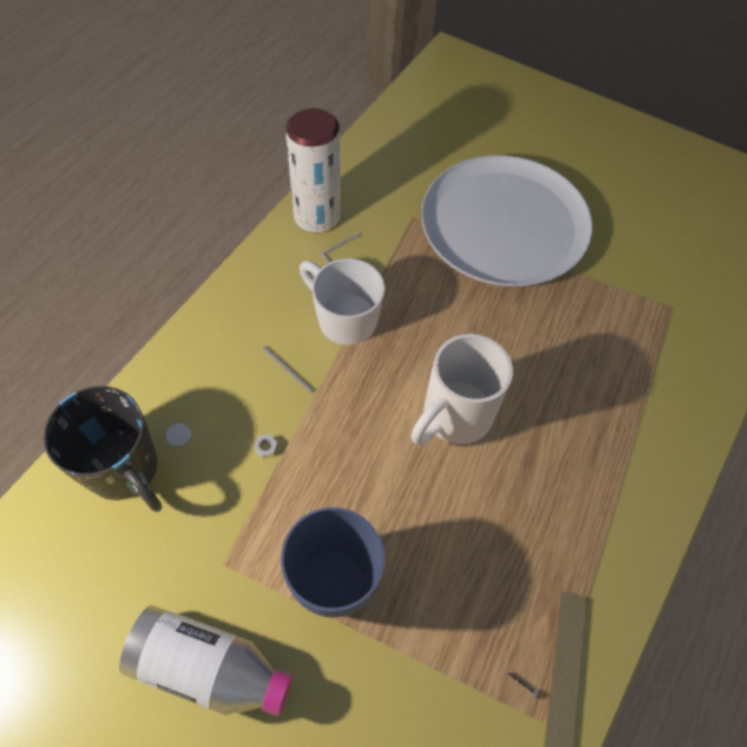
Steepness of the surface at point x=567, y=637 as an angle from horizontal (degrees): 0
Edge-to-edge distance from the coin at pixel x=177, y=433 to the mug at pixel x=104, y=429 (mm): 13
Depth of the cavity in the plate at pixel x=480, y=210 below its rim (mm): 12
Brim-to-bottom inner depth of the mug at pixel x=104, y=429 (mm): 75
